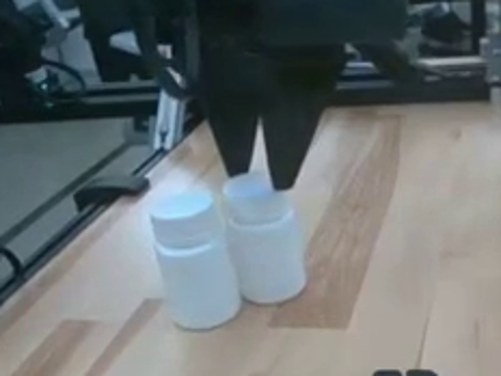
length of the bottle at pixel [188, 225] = 7.6 centimetres
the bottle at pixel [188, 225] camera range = 36.8 centimetres
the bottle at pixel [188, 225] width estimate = 3.7 centimetres
